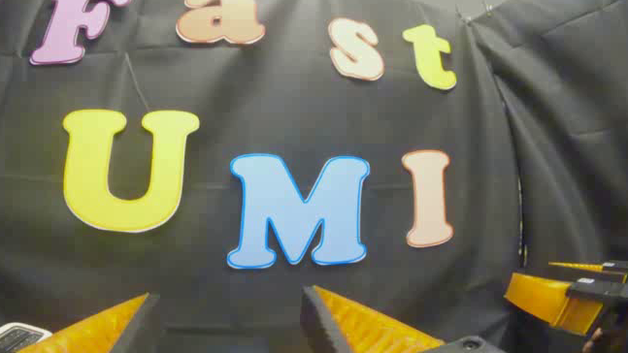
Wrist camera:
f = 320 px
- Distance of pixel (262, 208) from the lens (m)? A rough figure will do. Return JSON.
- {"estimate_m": 0.75}
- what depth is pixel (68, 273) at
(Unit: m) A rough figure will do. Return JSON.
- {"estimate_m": 0.55}
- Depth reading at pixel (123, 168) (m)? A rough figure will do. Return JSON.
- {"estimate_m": 0.65}
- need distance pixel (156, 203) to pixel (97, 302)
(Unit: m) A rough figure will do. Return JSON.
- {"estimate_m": 0.34}
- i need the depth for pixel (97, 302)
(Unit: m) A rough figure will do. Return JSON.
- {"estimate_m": 0.57}
